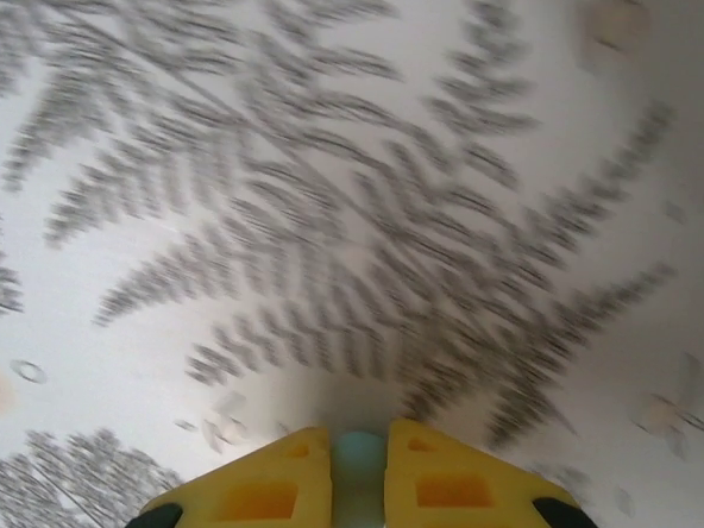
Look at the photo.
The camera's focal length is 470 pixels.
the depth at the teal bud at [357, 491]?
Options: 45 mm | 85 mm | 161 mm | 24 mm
85 mm
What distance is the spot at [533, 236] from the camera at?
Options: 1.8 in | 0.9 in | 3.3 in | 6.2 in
3.3 in
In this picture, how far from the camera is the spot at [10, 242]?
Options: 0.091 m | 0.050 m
0.091 m
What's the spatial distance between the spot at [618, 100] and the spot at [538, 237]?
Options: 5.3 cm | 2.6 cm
2.6 cm
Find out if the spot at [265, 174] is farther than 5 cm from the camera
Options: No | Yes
Yes
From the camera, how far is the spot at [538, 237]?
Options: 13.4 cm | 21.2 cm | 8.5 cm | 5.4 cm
8.5 cm
